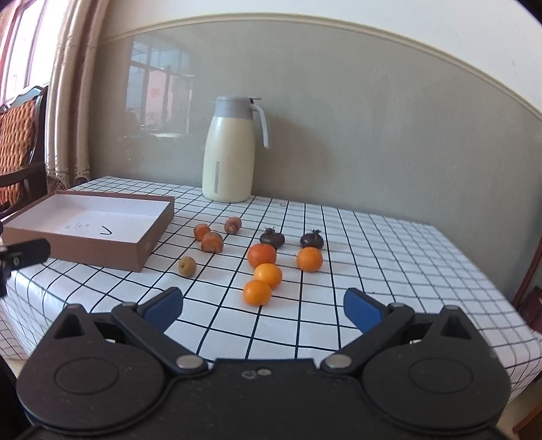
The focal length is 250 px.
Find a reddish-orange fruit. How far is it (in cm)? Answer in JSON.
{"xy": [260, 254], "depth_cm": 36.2}
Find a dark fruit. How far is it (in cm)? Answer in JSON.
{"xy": [270, 237], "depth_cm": 43.6}
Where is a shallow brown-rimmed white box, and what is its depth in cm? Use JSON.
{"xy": [106, 229], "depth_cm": 41.2}
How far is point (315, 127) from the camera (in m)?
0.656
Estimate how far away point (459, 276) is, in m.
0.399
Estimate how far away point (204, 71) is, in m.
0.639
